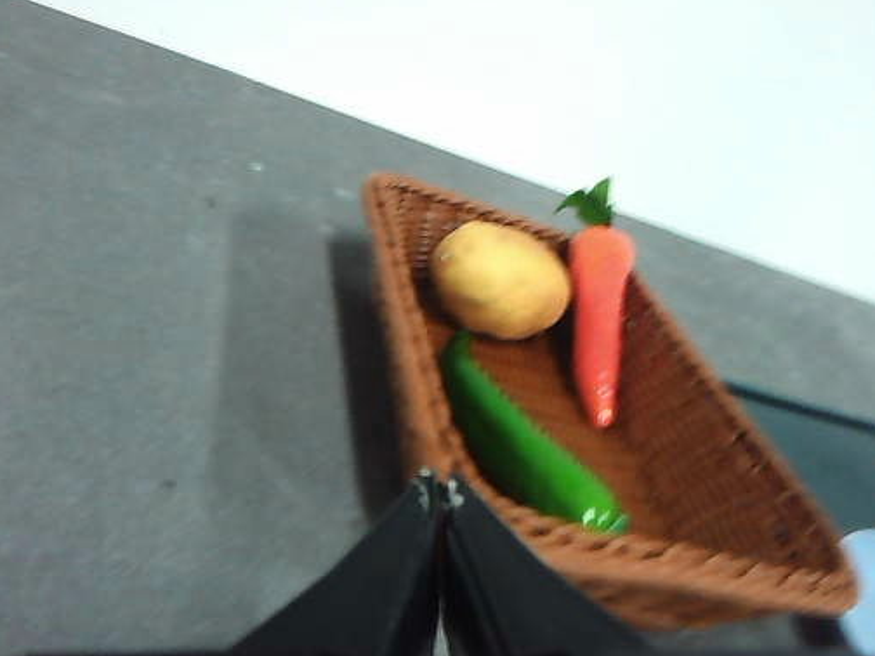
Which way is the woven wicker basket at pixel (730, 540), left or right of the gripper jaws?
Right, judging by the image.

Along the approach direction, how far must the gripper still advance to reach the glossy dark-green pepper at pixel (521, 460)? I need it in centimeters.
19.1 centimeters from the fingertips.

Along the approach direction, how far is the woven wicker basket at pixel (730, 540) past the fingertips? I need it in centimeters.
20.0 centimeters along the approach axis.

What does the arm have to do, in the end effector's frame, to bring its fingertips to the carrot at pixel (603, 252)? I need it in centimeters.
In the end effector's own frame, reaching the carrot at pixel (603, 252) takes a move of 9.9 centimeters right, 4.7 centimeters down and 36.8 centimeters forward.

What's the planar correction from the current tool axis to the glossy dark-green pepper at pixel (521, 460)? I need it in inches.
The alignment correction needed for the glossy dark-green pepper at pixel (521, 460) in the gripper's frame is 1.3 inches right and 3.7 inches down.

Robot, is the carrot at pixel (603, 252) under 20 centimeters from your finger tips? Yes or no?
No

